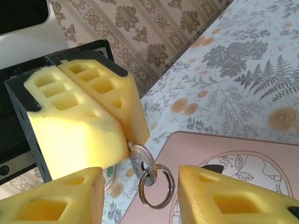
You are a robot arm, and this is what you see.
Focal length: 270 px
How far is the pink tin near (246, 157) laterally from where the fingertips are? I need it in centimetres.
right 10.6 cm
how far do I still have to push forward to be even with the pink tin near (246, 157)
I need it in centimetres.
~13.4 cm
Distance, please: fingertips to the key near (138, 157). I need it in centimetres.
~0.8 cm
